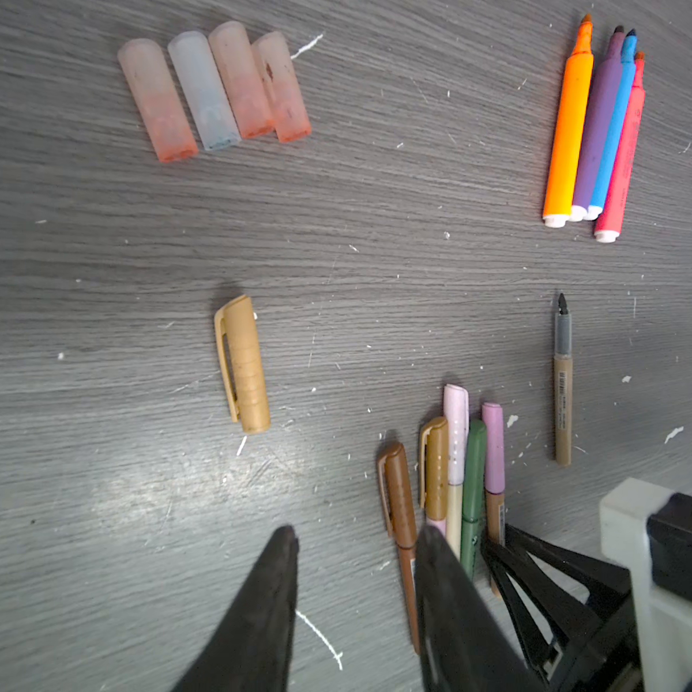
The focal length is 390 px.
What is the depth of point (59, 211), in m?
0.14
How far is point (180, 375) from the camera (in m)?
0.17
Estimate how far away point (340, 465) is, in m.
0.21
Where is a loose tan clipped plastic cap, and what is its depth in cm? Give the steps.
Position in the image: (245, 365)
Edge pixels: (231, 300), (251, 434)
Apparent span = sqrt((251 - 231)**2 + (434 - 300)**2) = 135 px
Real span ~ 5.7 cm
Depth = focal length * real span / apparent span = 390 * 5.7 / 135 = 16.5 cm
